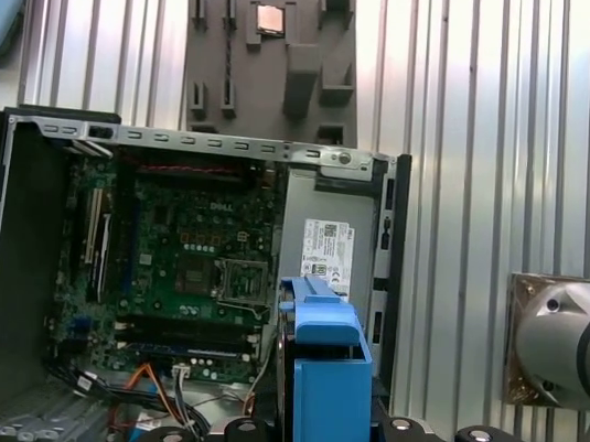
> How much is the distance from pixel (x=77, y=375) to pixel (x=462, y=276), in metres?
around 0.450 metres
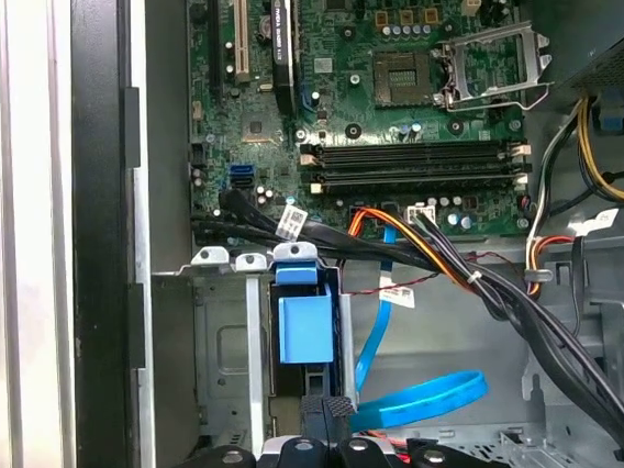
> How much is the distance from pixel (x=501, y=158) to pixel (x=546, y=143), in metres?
around 0.048 metres
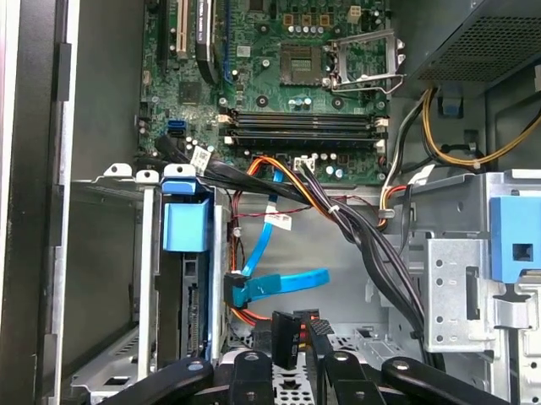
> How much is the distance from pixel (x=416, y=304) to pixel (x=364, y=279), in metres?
around 0.125 metres
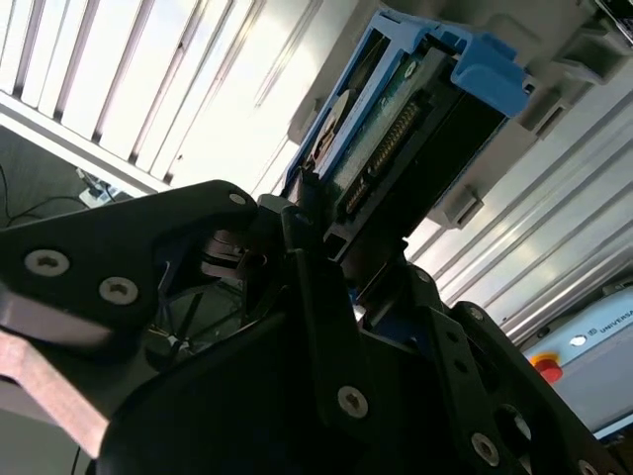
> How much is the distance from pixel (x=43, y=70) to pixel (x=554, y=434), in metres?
around 0.464 metres
